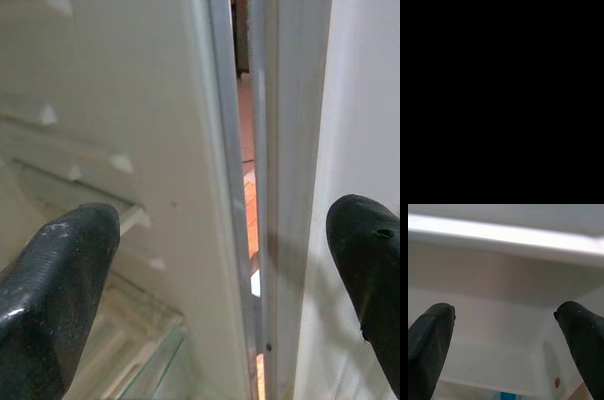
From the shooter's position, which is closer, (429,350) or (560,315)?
(429,350)

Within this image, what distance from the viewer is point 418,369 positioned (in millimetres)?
56

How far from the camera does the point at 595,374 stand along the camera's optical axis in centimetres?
7.1

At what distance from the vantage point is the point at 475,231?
0.097m

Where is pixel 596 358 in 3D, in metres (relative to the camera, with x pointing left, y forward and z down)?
(-0.036, 0.069, 0.023)

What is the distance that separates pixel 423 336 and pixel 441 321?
0.051 feet

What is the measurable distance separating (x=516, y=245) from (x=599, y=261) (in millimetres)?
48

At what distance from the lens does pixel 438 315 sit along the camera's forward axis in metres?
0.074

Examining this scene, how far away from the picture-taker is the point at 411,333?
2.38 inches

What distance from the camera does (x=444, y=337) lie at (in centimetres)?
7.9

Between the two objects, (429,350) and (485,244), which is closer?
(429,350)

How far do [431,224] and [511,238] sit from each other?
0.165ft

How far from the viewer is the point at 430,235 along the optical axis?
0.324 feet

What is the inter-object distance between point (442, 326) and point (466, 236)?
0.181ft

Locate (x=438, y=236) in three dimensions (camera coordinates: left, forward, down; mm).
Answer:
(42, 99, -40)

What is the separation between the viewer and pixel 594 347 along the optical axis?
7.0cm

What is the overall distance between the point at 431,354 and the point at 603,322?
0.071 meters

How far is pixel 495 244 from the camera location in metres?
0.097

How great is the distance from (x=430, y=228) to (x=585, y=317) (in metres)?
0.099

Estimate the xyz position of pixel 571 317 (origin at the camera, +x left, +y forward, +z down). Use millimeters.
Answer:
(-34, 87, 8)

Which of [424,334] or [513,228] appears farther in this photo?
[513,228]
